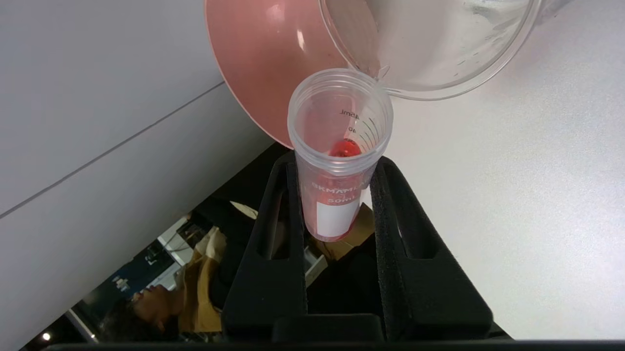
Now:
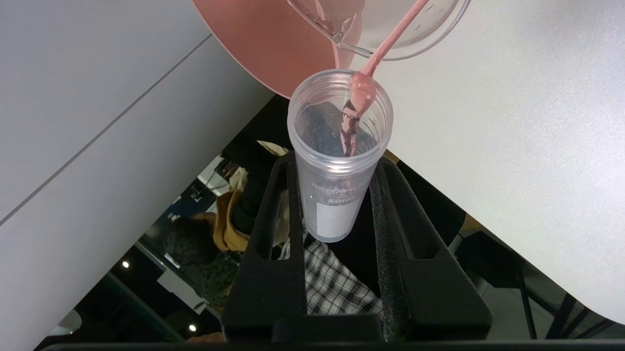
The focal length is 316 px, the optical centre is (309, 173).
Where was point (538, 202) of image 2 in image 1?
[526, 270]
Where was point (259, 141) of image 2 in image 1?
[232, 202]
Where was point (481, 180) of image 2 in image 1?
[469, 247]
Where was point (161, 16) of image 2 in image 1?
[178, 62]
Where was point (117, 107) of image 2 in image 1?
[111, 140]
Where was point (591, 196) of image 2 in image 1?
[577, 264]
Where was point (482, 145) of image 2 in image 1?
[473, 209]
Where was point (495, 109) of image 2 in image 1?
[488, 175]
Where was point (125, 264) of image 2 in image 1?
[45, 336]
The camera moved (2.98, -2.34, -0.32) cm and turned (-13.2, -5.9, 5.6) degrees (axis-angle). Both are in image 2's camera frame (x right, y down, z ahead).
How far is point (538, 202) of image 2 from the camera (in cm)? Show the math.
Match in image 1: (526, 270)
Lens distortion: small
Corrected for the turn = (526, 270) rotated by (13.2, 5.9, -5.6) degrees = (574, 175)
Disparity in x = 574 − 538 = 36 px
Pixels from centre = 574 − 309 = 265 px
Depth = (focal length × move right − pixels from centre × move ahead) ÷ disparity = (316 × 2.98 − 265 × (-0.32)) ÷ 36 = (941.68 − (-84.8)) ÷ 36 = 1026.48 ÷ 36 = 28.5 cm
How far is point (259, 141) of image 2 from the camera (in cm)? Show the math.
Match in image 1: (232, 202)
Lens distortion: small
Corrected for the turn = (232, 202) rotated by (13.2, 5.9, -5.6) degrees = (265, 135)
Disparity in x = 265 − 259 = 6 px, too small to triangulate
Depth ≈ 105.9 cm
